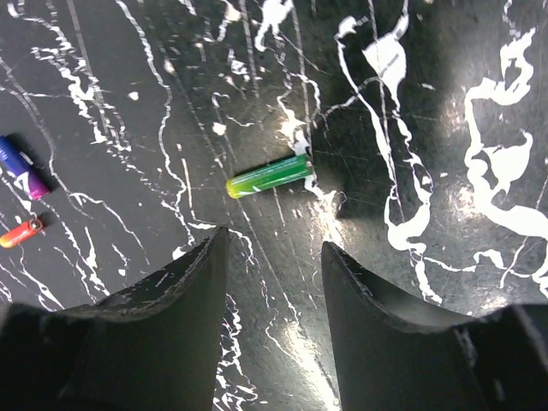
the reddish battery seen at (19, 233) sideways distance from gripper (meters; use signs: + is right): -0.183
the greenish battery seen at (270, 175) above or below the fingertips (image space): above
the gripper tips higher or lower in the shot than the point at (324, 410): higher
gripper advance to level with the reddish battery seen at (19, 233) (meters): 0.059
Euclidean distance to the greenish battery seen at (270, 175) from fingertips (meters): 0.036
